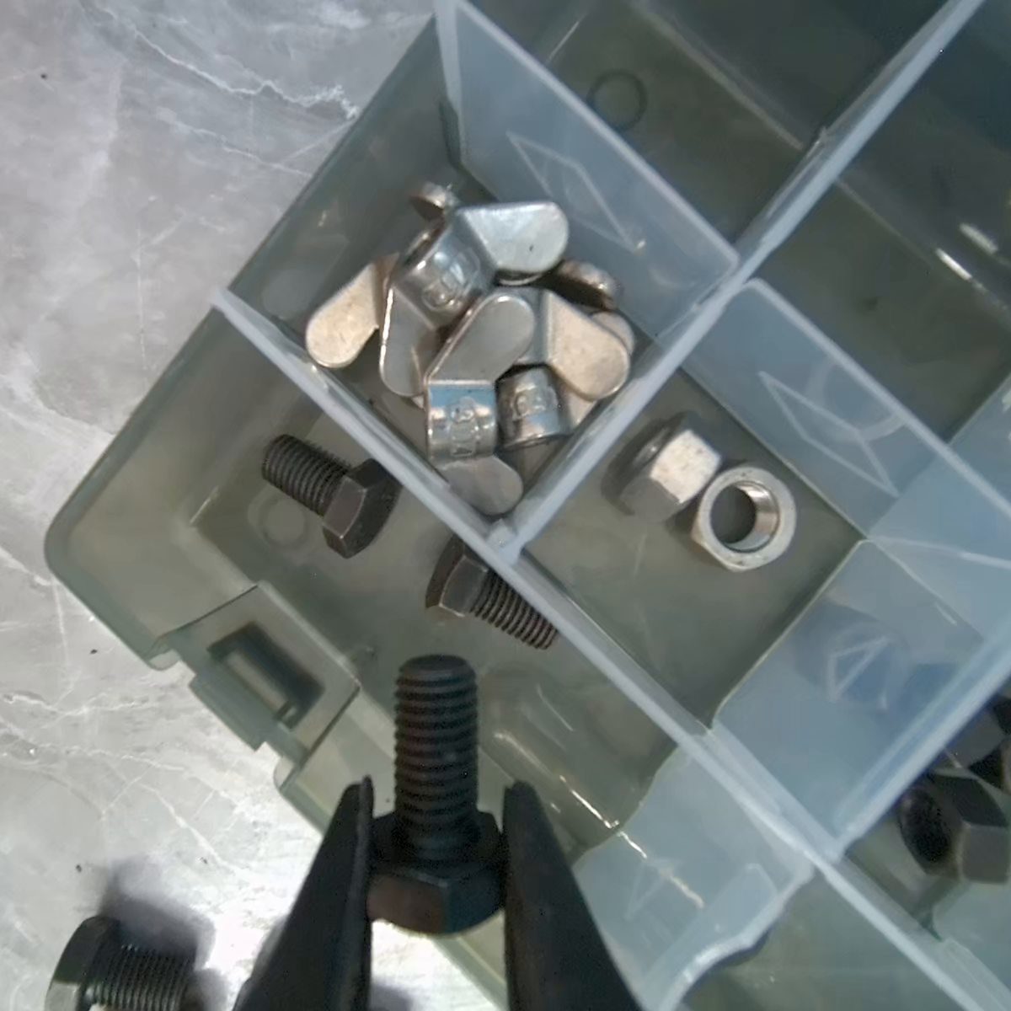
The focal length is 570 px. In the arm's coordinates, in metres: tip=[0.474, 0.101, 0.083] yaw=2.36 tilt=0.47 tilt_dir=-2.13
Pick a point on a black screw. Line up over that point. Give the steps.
Black screw: at (435, 754)
Spot straight below the gripper: (434, 815)
Offset right in the picture ≈ 0.001 m
Offset up in the picture ≈ 0.013 m
Picture right, in the arm's axes = (cos(yaw), sin(yaw)) = (cos(2.36), sin(2.36)) = (-0.710, 0.704)
Picture up, in the arm's axes = (-sin(yaw), cos(yaw)) = (-0.704, -0.710)
Move = offset right × picture right + offset up × picture up = 0.001 × (-0.710, 0.704) + 0.013 × (-0.704, -0.710) = (-0.010, -0.009) m
New position = tip + move = (0.474, 0.101) + (-0.010, -0.009) = (0.464, 0.092) m
Length of the move = √((-0.010)² + (-0.009)²) = 0.013 m
Lined up to begin with (within 0.02 m)? 0.013 < 0.02, so yes
